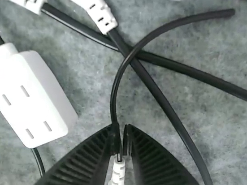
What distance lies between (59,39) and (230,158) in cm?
13.2

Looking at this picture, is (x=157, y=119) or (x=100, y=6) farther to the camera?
(x=157, y=119)

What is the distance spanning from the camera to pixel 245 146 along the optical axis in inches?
5.09

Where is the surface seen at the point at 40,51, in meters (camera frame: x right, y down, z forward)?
(-0.049, -0.024, 0.123)

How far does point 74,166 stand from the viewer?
0.09 meters

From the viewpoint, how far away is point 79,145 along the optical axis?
0.336ft

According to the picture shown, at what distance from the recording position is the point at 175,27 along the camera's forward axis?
4.03 inches

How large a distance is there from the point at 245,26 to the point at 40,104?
118 millimetres

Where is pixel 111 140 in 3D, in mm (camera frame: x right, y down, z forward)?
(-7, 27, 112)

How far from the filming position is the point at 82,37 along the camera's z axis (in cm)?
11.8

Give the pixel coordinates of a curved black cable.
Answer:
[118,79]

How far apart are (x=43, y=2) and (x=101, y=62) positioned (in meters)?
0.04

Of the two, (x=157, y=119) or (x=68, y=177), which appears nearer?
(x=68, y=177)

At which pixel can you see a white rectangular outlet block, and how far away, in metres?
(28, 97), 0.110 metres

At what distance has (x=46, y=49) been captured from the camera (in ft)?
0.40

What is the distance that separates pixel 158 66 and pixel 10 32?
0.09 metres

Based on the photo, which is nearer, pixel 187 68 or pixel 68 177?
pixel 68 177

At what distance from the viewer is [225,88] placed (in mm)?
114

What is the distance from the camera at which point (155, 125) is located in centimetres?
13.1
